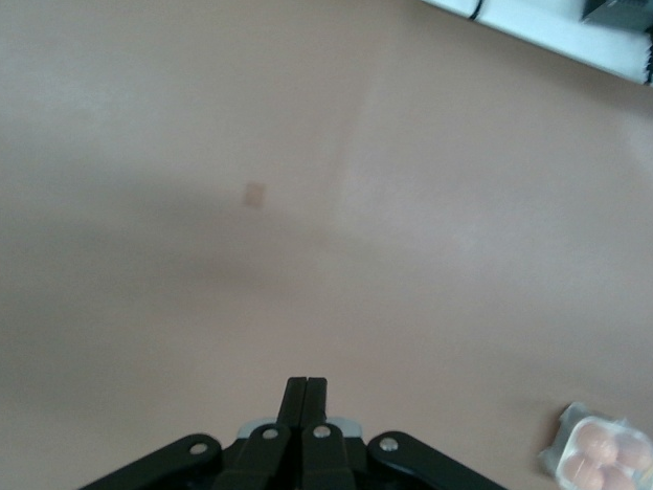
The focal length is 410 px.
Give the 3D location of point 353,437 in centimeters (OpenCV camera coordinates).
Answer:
(0.8, 6.0, 12.5)

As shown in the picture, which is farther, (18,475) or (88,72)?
(18,475)

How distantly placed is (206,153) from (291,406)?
41.9 centimetres

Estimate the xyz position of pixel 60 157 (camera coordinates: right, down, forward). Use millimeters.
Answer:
(-325, -107, 496)

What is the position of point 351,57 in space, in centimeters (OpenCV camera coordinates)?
(3.0, -22.5, 48.6)

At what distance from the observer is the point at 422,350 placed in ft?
1.728

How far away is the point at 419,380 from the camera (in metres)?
0.531

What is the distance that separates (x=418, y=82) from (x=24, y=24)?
468mm

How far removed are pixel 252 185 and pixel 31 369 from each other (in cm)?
37.2

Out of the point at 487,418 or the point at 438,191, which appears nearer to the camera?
the point at 438,191

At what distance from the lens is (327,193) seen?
503 millimetres

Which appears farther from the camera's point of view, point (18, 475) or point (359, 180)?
point (18, 475)

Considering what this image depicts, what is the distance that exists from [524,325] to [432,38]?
380 millimetres

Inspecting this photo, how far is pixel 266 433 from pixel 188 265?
1.394 ft

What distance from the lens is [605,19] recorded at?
1.477ft

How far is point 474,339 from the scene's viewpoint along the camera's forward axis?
1.726 ft

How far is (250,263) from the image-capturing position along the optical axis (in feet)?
1.678

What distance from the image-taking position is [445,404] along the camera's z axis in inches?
21.07

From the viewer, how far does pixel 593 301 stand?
52.1 cm

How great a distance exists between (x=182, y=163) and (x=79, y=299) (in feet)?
0.717

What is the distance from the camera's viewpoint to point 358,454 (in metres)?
0.113
